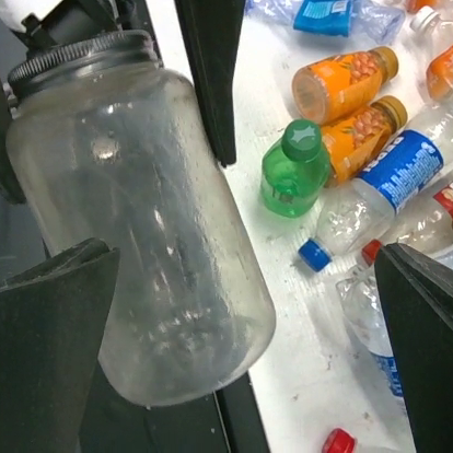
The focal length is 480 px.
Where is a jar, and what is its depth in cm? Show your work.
Location: (123, 182)
Opposite edges: (72, 44), (201, 395)
Size in the image = sqrt((201 - 72)**2 + (395 - 44)**2) = 374 px
True size ~ 12.5 cm
Depth = focal length * true size / size in the image = 480 * 12.5 / 374 = 16.0 cm
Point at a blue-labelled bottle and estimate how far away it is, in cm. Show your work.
Location: (364, 204)
Opposite edges: (365, 168), (403, 206)
Size in the image = sqrt((403 - 365)**2 + (206 - 168)**2) = 54 px
True size ~ 5.2 cm
Depth = focal length * true size / size in the image = 480 * 5.2 / 54 = 46.2 cm
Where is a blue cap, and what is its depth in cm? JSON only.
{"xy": [313, 255], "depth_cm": 46.3}
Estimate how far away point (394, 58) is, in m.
0.526
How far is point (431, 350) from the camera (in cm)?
10.5
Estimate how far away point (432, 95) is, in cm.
52.8
